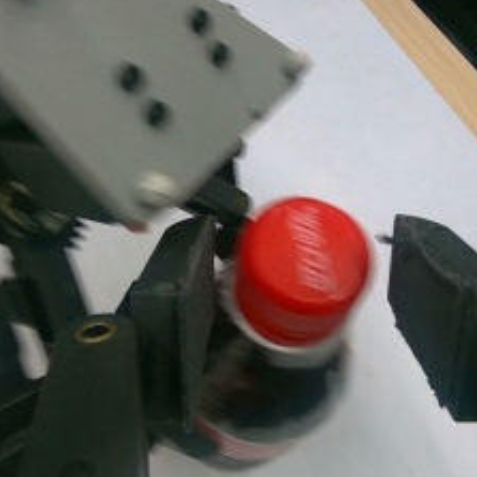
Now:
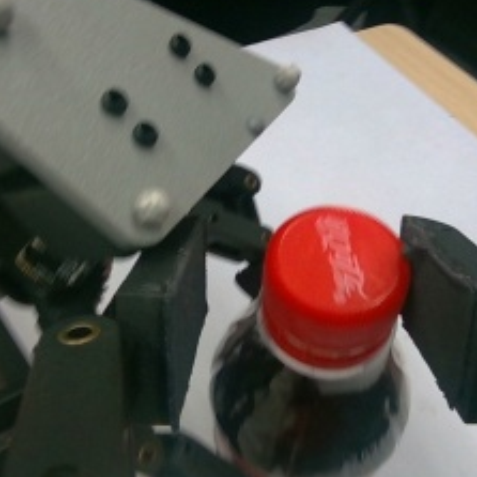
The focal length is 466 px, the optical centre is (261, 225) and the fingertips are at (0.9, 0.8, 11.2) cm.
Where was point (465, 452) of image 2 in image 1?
[410, 424]
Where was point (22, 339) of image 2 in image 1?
out of view
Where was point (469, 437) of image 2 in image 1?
[408, 407]
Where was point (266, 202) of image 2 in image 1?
[245, 163]
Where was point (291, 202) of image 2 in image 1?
[267, 161]
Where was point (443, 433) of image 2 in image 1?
[385, 400]
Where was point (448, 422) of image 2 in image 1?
[388, 388]
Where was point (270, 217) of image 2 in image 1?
[247, 178]
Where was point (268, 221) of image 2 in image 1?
[244, 183]
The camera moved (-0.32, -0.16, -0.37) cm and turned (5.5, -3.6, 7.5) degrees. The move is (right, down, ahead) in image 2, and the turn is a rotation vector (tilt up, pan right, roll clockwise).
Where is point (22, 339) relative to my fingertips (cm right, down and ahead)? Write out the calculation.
Match in image 1: out of view, so can't triangulate
Depth ≈ 30.5 cm
Right of the camera = (x - centre x) · depth / focal length = (22 - 261) · 30.5 / 466 = -15.6 cm
Down from the camera = (y - centre y) · depth / focal length = (339 - 225) · 30.5 / 466 = 7.5 cm
Offset = (right, down, depth) - fingertips = (-15.6, 7.5, 30.5) - (0.9, 0.8, 11.2) = (-16.5, 6.7, 19.3) cm
If I closed now, would that point be between the fingertips? no
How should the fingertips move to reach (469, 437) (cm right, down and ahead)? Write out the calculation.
Match in image 1: (408, 407)
Lens distortion: small
With the camera's turn undone = (408, 407) rotated by (-5.5, 3.6, -7.5) degrees = (475, 441)
Parallax in x = 475 - 469 = 6 px, too small to triangulate
Depth ≈ 27.2 cm
Right of the camera ≈ 12.3 cm
Down from the camera ≈ 12.5 cm
Offset = (right, down, depth) - fingertips = (12.3, 12.5, 27.2) - (0.9, 0.8, 11.2) = (11.4, 11.7, 16.0) cm
If I closed now, would that point be between the fingertips? no
